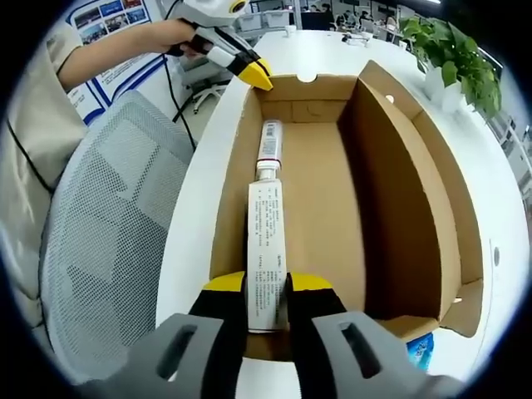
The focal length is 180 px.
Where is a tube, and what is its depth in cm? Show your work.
Location: (270, 143)
Endpoints: (259, 149), (281, 150)
Apparent size = √((281 - 259)² + (150 - 149)²) = 22 px
Physical size ≈ 2.7 cm
Depth = focal length × physical size / apparent size = 180 × 2.7 / 22 = 22.1 cm
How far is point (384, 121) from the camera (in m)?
0.145
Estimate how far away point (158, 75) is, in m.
1.220
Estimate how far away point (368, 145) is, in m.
0.185
